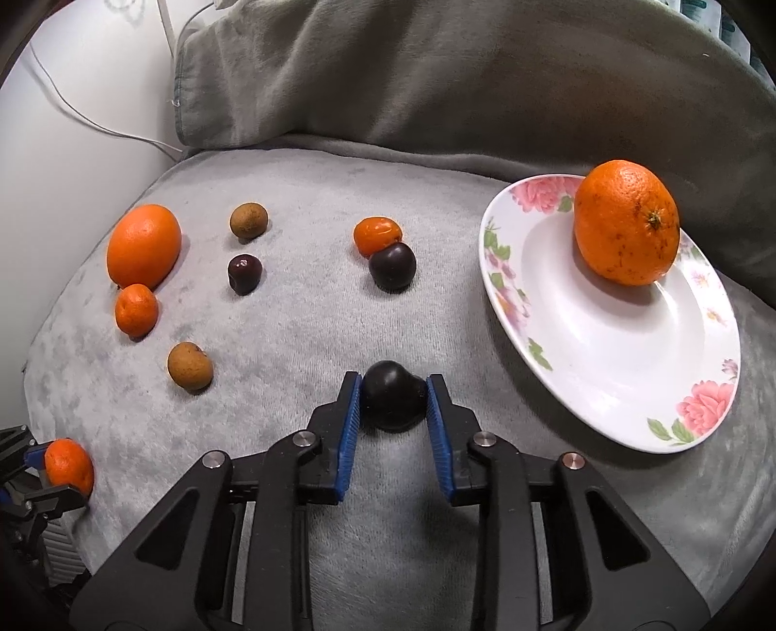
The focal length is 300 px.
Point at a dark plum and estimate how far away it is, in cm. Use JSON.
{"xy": [393, 402], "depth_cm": 10.7}
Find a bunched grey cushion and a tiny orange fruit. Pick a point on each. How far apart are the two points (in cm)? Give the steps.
Bunched grey cushion: pixel (437, 73), depth: about 17.2 cm
Tiny orange fruit: pixel (377, 234), depth: about 16.2 cm
Offset across the image: about 14.1 cm
Depth offset = 17.2 - 16.2 = 1.0 cm
Distance = sqrt(offset across the image^2 + depth offset^2) = sqrt(14.1^2 + 1.0^2) = 14.1 cm
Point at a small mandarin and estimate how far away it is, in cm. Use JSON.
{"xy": [136, 309], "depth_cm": 14.9}
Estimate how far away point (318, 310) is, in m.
0.16
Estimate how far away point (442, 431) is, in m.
0.09
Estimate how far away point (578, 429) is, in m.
0.10
